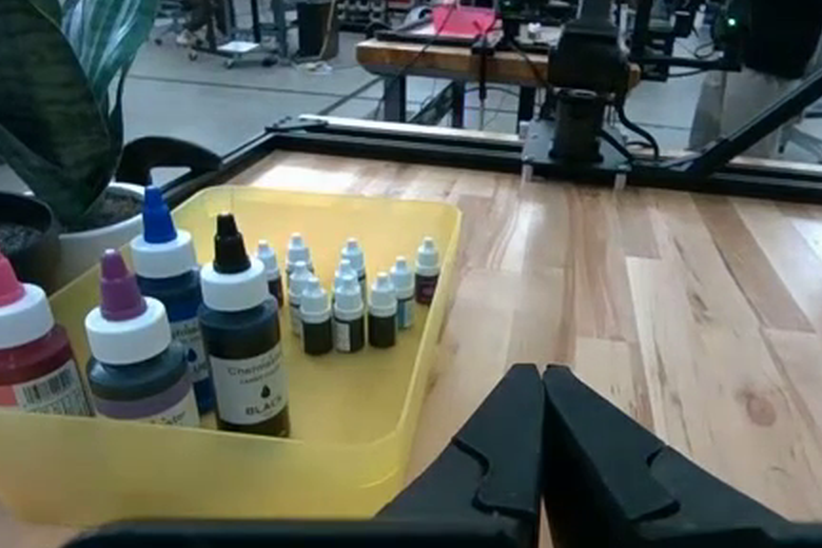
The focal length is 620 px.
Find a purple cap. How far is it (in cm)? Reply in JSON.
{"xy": [120, 292], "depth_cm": 22.2}
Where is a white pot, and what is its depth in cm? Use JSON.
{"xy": [82, 246], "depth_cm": 34.2}
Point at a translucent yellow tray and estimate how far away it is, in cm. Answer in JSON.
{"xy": [78, 472], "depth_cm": 23.3}
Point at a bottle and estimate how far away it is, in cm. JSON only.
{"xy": [19, 362], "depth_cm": 23.2}
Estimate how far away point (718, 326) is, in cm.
44.6
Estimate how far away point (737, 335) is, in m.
0.434
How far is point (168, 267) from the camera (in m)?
0.282
